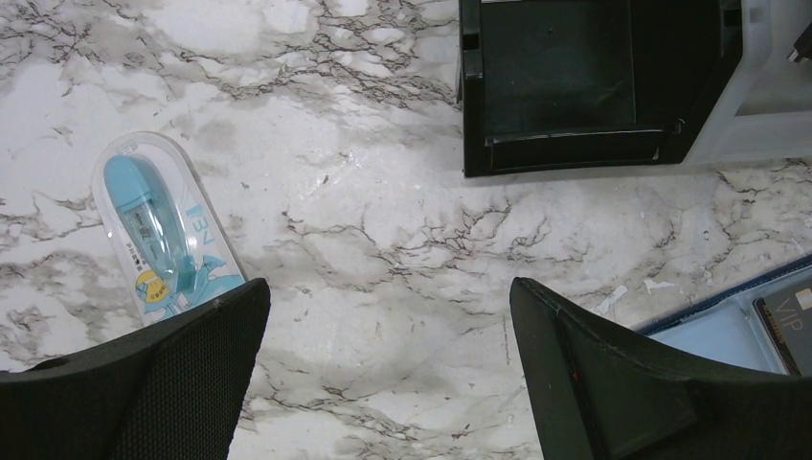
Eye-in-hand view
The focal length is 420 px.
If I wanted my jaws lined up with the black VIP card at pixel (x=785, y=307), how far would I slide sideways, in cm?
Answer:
23.0 cm to the right, roughly.
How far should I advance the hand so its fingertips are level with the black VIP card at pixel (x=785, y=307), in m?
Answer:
0.040 m forward.
